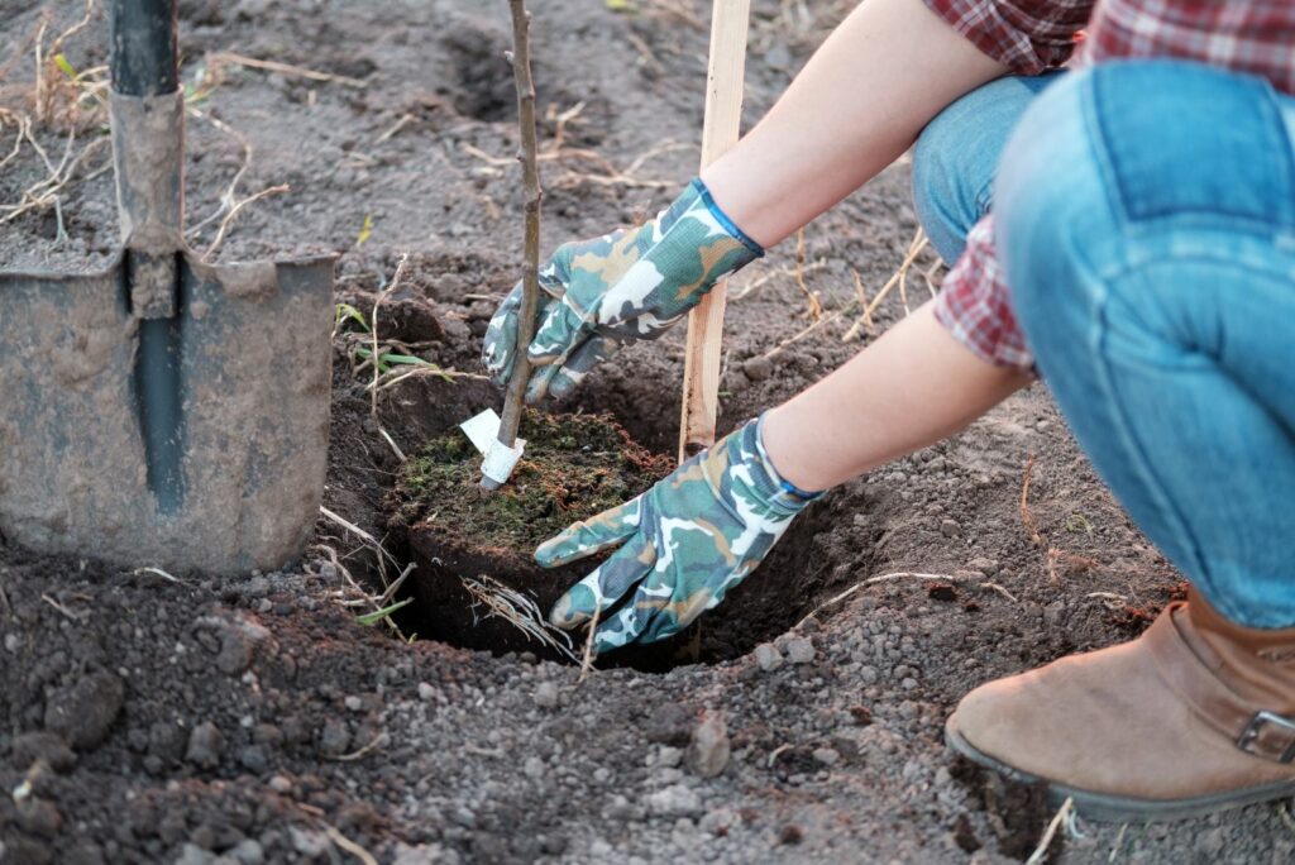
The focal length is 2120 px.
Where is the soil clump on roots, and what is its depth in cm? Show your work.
Position in the image: (509, 527)
Edges: (406, 626), (617, 426)
Apparent span = √((617 - 406)² + (626 - 426)²) = 291 px
True span ≈ 24.3 cm
Distance from the camera = focal length · true span / apparent span = 2120 · 24.3 / 291 = 177.0 cm
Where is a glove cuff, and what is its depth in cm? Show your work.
Position in the image: (770, 476)
Edges: (741, 429), (797, 512)
Apparent span = √((797 - 741)² + (512 - 429)²) = 100 px
True span ≈ 7.4 cm
Distance from the camera = focal length · true span / apparent span = 2120 · 7.4 / 100 = 156.9 cm
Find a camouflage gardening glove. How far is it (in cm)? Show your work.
Position in the image: (678, 544)
Edges: (555, 625), (775, 474)
Apparent span = √((775 - 555)² + (625 - 474)²) = 267 px
True span ≈ 20.3 cm
Distance from the camera = focal length · true span / apparent span = 2120 · 20.3 / 267 = 161.2 cm
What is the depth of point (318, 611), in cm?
159.3
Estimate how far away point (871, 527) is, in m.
1.778
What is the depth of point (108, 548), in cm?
158.6
